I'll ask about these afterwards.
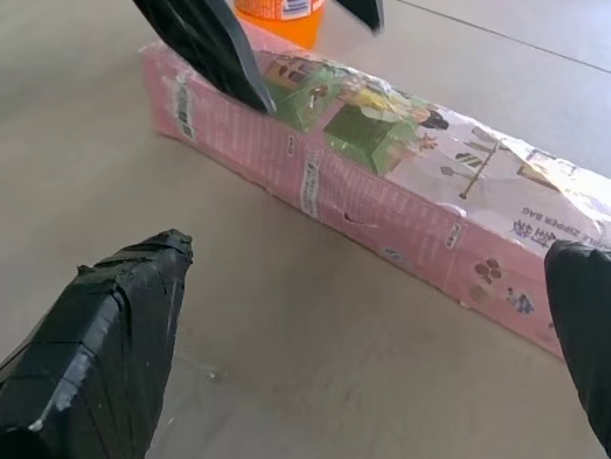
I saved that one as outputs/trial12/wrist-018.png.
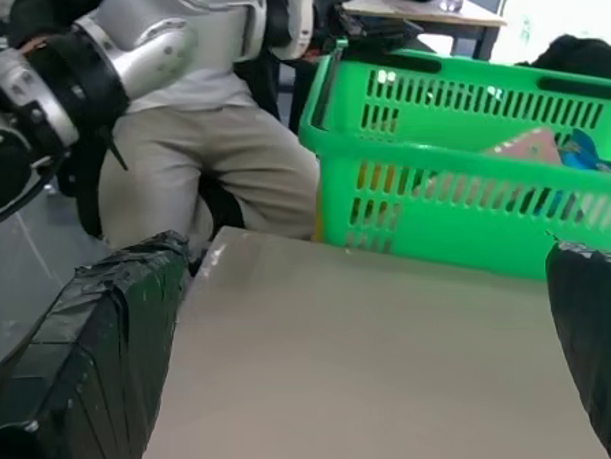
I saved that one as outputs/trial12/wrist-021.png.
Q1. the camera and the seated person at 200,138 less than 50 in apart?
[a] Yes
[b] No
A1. a

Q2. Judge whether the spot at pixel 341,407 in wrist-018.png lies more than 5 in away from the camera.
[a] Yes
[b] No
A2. a

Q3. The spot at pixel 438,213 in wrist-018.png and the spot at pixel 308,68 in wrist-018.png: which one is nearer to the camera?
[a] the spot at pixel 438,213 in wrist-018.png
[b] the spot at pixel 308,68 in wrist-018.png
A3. a

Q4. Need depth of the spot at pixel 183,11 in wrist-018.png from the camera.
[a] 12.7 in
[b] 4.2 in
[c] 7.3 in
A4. c

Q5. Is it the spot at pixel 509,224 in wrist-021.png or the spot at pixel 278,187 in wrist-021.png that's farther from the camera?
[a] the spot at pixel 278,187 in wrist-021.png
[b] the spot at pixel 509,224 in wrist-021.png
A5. a

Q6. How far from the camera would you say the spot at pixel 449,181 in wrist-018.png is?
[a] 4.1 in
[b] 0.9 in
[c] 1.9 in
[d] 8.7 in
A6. d

